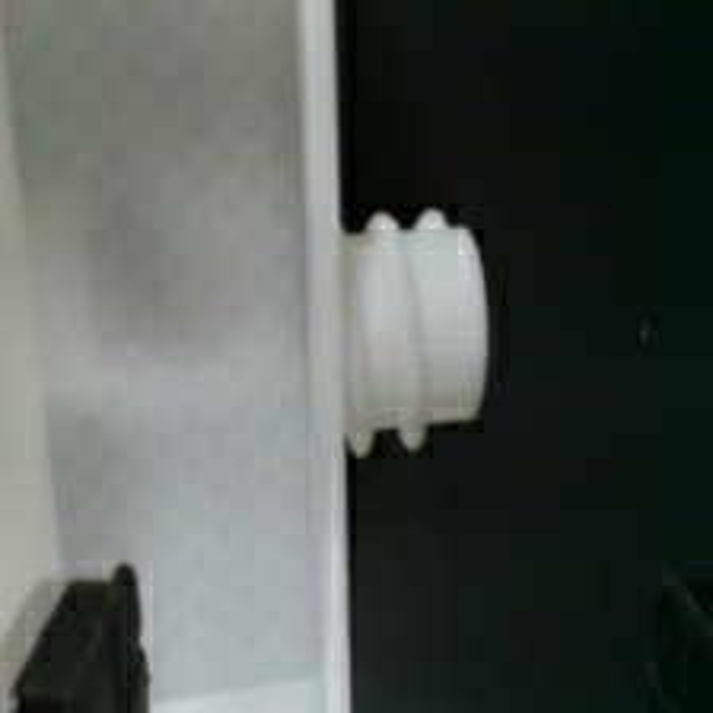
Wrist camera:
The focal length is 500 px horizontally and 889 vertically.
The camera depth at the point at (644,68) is one hundred twenty-two millimetres.
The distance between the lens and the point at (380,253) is eighty-four millimetres.
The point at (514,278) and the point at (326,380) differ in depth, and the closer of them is the point at (326,380).
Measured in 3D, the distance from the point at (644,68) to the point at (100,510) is one hundred forty-one millimetres.
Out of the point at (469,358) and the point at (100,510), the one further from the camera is the point at (100,510).
